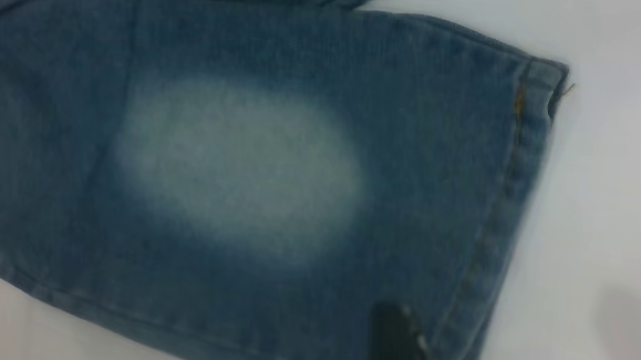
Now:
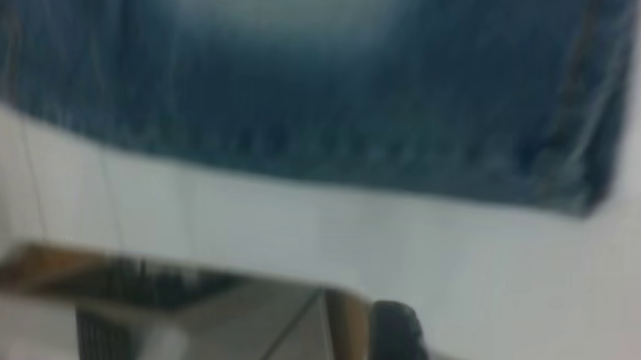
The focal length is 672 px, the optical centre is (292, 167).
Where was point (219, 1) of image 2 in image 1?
[177, 199]
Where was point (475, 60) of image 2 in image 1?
[375, 304]
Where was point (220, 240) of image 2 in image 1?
out of view
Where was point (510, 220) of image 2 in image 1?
out of view
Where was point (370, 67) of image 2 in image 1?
[292, 287]
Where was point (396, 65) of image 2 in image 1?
[314, 291]
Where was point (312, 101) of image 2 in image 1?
[238, 302]
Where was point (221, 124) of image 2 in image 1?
[151, 301]
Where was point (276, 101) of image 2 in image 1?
[206, 294]
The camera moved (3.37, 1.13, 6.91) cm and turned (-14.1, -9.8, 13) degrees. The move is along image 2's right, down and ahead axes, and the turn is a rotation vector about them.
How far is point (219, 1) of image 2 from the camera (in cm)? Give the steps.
In image 1: (177, 199)
Lens distortion: small
Without the rotation = (177, 199) rotated by (14.1, 9.8, -13) degrees = (283, 46)
Disparity in x = 283 − 219 = 64 px
Pixels from centre = 283 − 292 = -9 px
Depth = (focal length × move right − pixels from centre × move ahead) ÷ disparity = (672 × 3.37 − (-9) × 6.91) ÷ 64 = (2264.64 − (-62.19)) ÷ 64 = 2326.83 ÷ 64 = 36.4 cm
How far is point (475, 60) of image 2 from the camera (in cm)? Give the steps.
In image 1: (375, 304)
Lens distortion: small
Without the rotation = (375, 304) rotated by (14.1, 9.8, -13) degrees = (504, 104)
Disparity in y = 104 − 60 = 44 px
Pixels from centre = 104 − 167 = -63 px
Depth = (focal length × move down − pixels from centre × move ahead) ÷ disparity = (672 × 1.13 − (-63) × 6.91) ÷ 44 = (759.36 − (-435.33)) ÷ 44 = 1194.69 ÷ 44 = 27.2 cm
